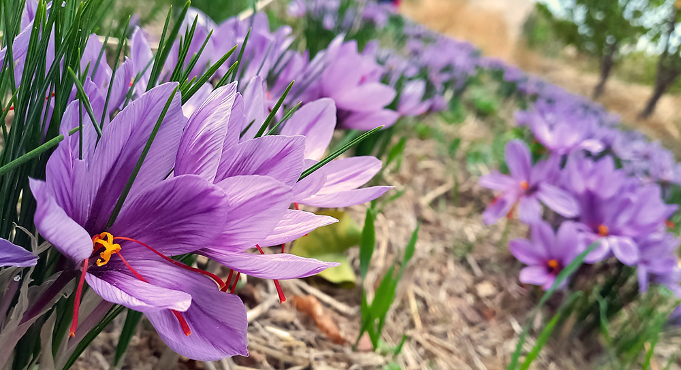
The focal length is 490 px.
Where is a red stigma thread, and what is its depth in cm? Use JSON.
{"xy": [176, 262], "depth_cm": 11.0}
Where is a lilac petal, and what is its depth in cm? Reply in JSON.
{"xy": [130, 150], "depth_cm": 11.0}
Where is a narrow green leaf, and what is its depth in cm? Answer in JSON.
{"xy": [139, 162], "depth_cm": 10.4}
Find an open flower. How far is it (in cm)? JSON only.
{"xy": [140, 226], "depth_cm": 11.1}
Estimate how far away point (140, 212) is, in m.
0.110
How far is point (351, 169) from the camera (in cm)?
15.8
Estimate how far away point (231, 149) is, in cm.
12.0
